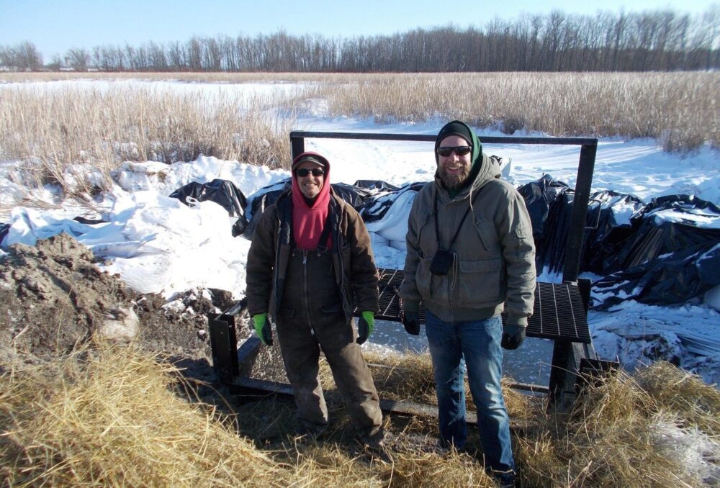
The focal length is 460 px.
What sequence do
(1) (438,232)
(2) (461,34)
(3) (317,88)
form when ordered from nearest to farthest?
1. (1) (438,232)
2. (3) (317,88)
3. (2) (461,34)

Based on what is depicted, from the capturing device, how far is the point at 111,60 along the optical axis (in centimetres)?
6362

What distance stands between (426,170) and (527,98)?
229 inches

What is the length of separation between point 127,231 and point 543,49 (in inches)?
1900

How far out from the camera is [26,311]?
10.6 feet

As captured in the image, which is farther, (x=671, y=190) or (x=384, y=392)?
(x=671, y=190)

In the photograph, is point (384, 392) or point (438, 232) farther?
point (384, 392)

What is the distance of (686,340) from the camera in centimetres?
347

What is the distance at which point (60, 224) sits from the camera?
18.5 ft

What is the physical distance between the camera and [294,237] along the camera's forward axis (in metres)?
2.24

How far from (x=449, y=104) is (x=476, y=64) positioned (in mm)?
35751

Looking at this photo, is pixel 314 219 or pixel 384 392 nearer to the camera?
pixel 314 219

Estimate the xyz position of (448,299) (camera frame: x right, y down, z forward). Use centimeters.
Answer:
(39, 24, 200)

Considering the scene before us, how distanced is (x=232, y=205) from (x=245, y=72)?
5631 centimetres

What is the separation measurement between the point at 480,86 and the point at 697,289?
13110mm

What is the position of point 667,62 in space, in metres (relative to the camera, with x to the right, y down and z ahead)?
(23.79, -14.05, 35.38)

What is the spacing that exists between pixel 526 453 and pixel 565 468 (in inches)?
8.4

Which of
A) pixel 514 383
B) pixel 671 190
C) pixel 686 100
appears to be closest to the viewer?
pixel 514 383

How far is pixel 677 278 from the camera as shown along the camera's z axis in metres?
4.04

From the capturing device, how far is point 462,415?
7.55 feet

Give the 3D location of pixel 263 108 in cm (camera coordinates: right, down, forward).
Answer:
(-266, -373, 1258)

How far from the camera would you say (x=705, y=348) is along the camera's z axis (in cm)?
338

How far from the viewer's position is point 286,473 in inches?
74.1
